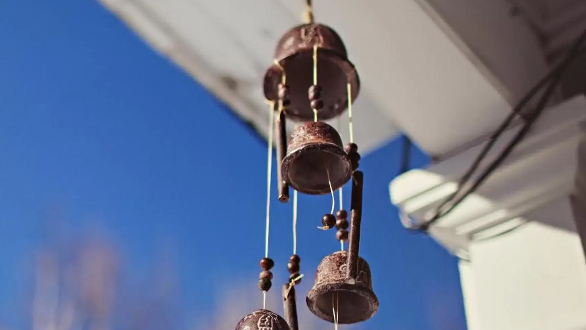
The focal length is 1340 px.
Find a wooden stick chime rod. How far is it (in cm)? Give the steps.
Position in the image: (355, 225)
Endpoints: (352, 278), (358, 170)
Span in pixels = √((358 − 352)² + (278 − 170)²) = 108 px
True span ≈ 7.3 cm
Depth = focal length × true span ÷ span in pixels = 1340 × 7.3 ÷ 108 = 90.6 cm
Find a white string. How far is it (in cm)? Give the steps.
Position in the image: (268, 201)
Endpoints: (264, 309), (272, 101)
Span in pixels = √((272 − 264)² + (309 − 101)²) = 208 px
True span ≈ 14.7 cm
Depth = focal length × true span ÷ span in pixels = 1340 × 14.7 ÷ 208 = 94.7 cm
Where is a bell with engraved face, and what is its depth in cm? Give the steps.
Position in the image: (304, 75)
Endpoints: (306, 23), (315, 119)
Span in pixels = √((315 − 306)² + (119 − 23)²) = 96 px
True span ≈ 7.3 cm
Depth = focal length × true span ÷ span in pixels = 1340 × 7.3 ÷ 96 = 101.9 cm
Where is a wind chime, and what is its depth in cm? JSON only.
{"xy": [307, 173], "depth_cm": 94.7}
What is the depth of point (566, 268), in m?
1.073
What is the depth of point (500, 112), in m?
1.153
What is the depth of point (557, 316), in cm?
105.3
